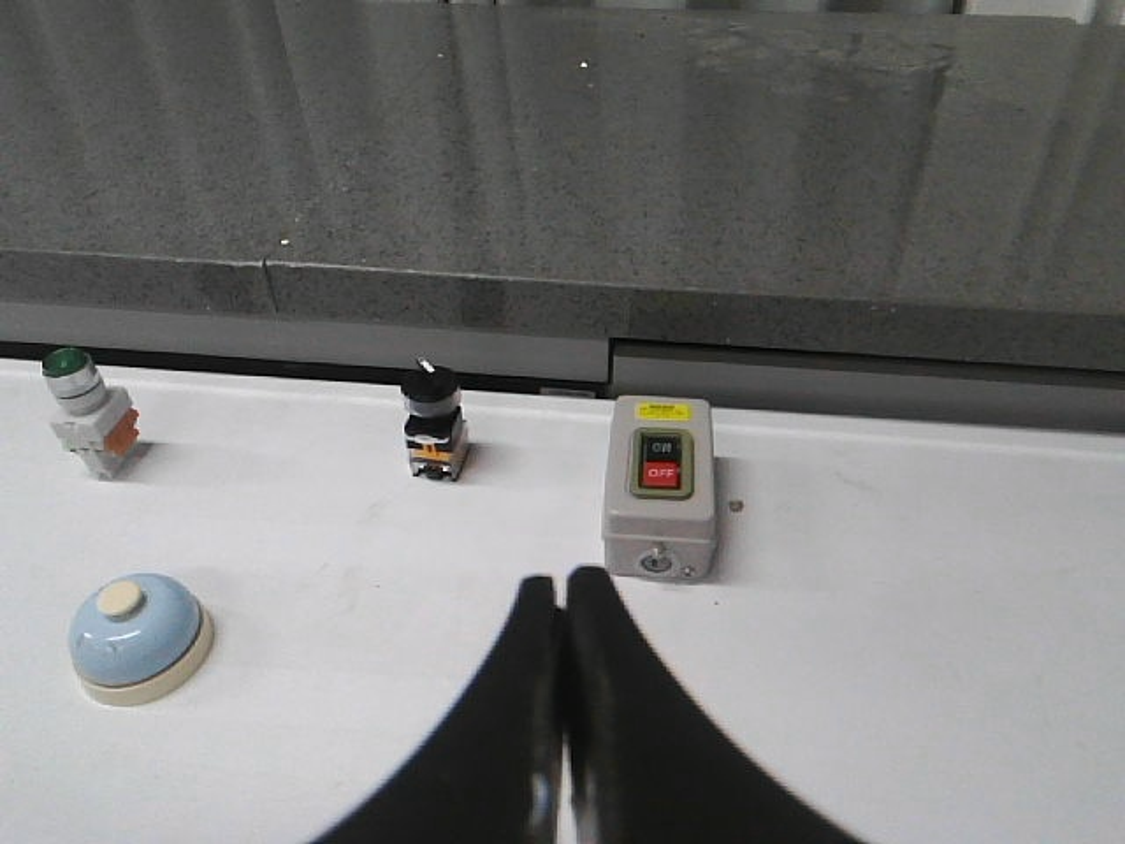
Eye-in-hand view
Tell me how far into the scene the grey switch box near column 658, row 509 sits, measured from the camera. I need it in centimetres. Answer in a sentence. From where the picture was taken, the grey switch box near column 658, row 509 is about 44 centimetres away.
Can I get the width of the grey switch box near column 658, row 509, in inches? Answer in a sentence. The span of the grey switch box near column 658, row 509 from edge to edge is 2 inches.
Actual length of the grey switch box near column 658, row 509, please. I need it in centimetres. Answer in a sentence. The longest visible dimension of the grey switch box near column 658, row 509 is 11 centimetres.
